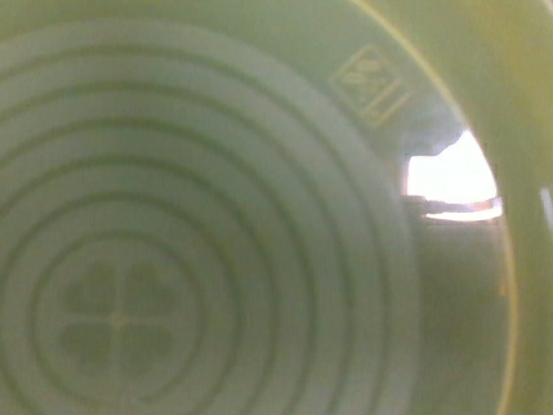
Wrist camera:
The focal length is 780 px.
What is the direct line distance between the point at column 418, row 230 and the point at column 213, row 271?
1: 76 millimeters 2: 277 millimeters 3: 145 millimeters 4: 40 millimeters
4: 40 millimeters
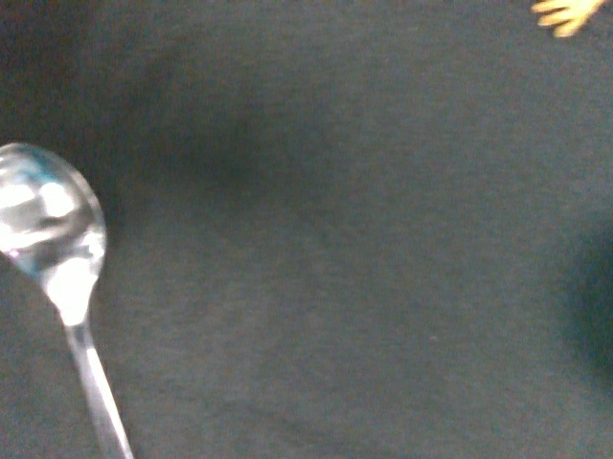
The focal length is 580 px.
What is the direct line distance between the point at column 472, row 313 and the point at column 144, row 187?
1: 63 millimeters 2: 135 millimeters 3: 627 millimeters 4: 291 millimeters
2: 135 millimeters
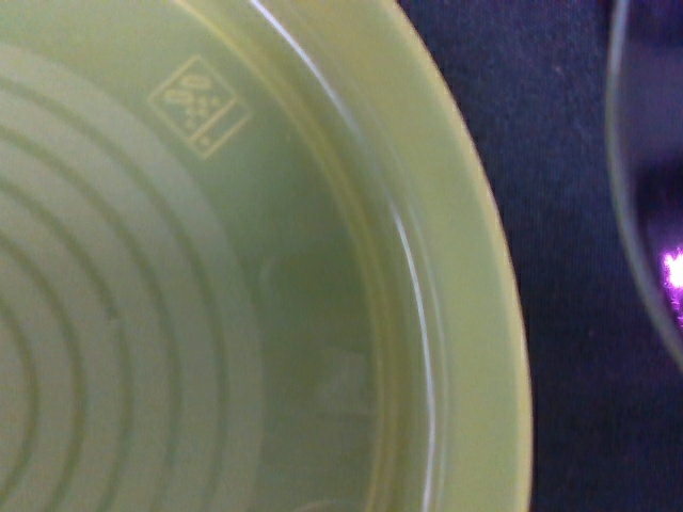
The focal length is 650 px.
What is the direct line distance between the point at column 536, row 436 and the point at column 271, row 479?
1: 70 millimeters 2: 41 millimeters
2: 41 millimeters
